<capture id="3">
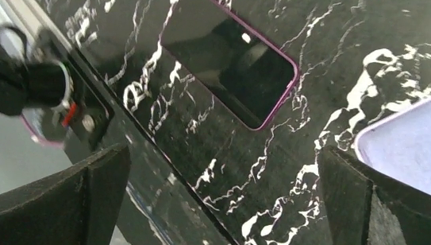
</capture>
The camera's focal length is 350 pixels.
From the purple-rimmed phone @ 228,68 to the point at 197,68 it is four centimetres.
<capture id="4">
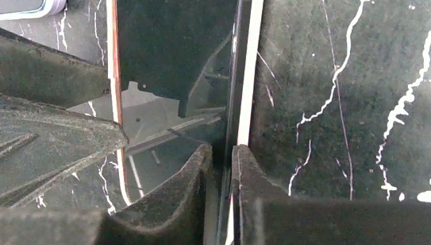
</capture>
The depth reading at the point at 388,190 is fourteen centimetres.
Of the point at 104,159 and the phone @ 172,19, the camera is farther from the point at 104,159.
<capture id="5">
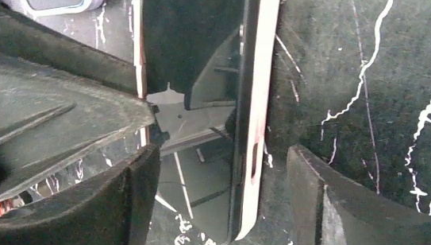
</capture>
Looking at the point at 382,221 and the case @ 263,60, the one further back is the case @ 263,60.
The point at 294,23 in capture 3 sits twenty-eight centimetres from the camera.
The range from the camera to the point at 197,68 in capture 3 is thirty-four centimetres.
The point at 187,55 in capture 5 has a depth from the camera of sixteen centimetres.
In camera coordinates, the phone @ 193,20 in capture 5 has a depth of fifteen centimetres.
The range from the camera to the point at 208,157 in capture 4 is thirteen centimetres.
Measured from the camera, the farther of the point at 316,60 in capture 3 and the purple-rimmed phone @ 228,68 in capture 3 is the purple-rimmed phone @ 228,68 in capture 3.
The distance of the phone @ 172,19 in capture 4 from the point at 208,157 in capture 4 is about six centimetres.
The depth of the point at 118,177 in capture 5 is ten centimetres.
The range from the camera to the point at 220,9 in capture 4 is thirteen centimetres.
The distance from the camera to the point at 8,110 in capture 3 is forty-one centimetres.
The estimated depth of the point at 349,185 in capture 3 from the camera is eleven centimetres.
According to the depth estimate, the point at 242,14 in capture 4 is thirteen centimetres from the camera.
